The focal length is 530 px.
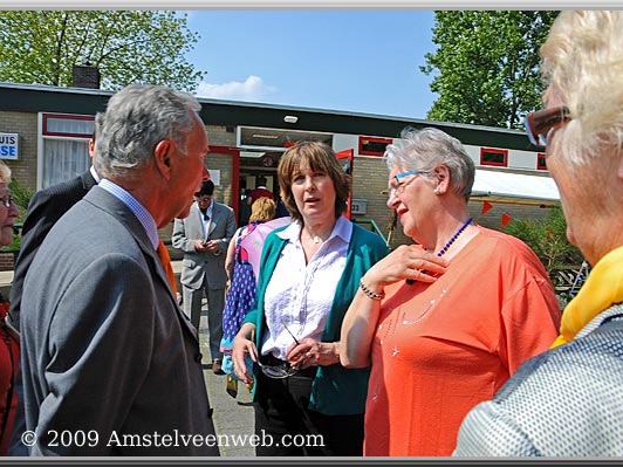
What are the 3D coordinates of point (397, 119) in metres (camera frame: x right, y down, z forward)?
(2.54, -3.34, 15.40)

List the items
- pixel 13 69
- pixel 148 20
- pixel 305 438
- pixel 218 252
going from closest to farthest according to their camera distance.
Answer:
pixel 305 438
pixel 218 252
pixel 148 20
pixel 13 69

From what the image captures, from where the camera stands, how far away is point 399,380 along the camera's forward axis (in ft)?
6.05

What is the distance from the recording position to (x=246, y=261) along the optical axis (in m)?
3.56

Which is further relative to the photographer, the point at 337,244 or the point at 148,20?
the point at 148,20

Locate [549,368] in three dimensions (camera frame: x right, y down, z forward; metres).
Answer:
(0.36, 0.20, 0.79)

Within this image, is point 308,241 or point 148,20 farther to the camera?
point 148,20

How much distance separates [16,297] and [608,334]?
2897 mm

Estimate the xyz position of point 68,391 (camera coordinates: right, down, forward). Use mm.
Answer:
(-641, 417, 1403)

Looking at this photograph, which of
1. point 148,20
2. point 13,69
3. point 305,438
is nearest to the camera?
point 305,438

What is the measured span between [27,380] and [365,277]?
1.23 meters

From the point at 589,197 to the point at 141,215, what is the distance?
1255 millimetres

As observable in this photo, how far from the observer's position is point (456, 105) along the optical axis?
64.6 feet

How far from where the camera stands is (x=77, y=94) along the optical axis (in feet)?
41.2

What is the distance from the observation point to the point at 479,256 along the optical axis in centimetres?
183

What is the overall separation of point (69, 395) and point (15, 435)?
0.42m

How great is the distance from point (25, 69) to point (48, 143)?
350 inches

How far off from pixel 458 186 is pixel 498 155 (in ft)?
52.2

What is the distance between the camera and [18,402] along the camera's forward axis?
1.73 m

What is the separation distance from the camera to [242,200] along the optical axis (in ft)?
51.0

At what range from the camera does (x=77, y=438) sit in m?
1.43

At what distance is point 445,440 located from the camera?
5.75 ft

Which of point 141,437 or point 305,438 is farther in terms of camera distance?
point 305,438
